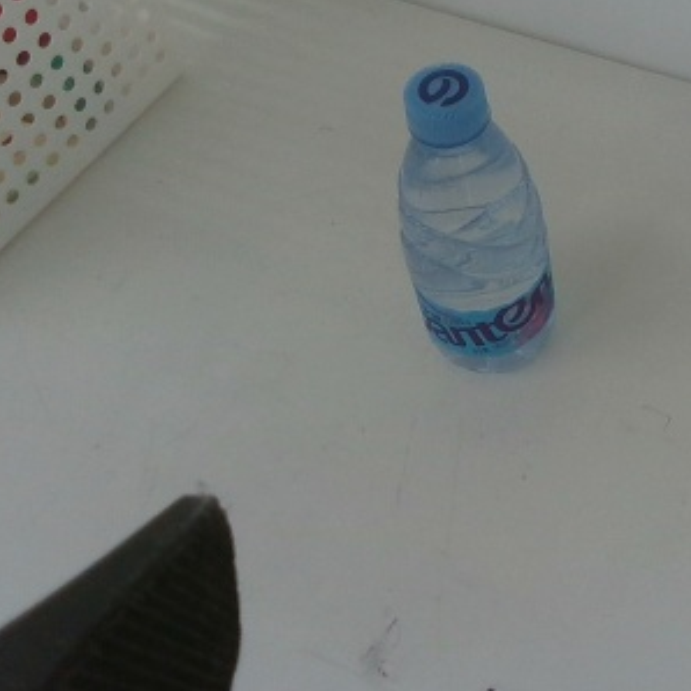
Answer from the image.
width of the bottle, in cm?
6.0 centimeters
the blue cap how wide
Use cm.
3.1 centimeters
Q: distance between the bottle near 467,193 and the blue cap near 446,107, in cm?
4.3 centimeters
